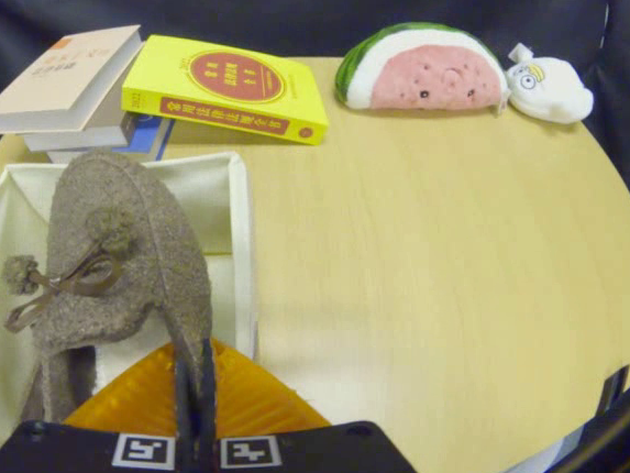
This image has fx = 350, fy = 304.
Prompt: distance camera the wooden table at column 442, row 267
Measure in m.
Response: 0.370 m

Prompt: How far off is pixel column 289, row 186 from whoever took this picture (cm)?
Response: 42.0 cm

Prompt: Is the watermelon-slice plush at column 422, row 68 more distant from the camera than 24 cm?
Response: yes

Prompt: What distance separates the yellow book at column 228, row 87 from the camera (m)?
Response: 0.406 m

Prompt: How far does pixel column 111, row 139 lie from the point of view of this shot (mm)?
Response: 371 mm

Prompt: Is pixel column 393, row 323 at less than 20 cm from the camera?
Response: no

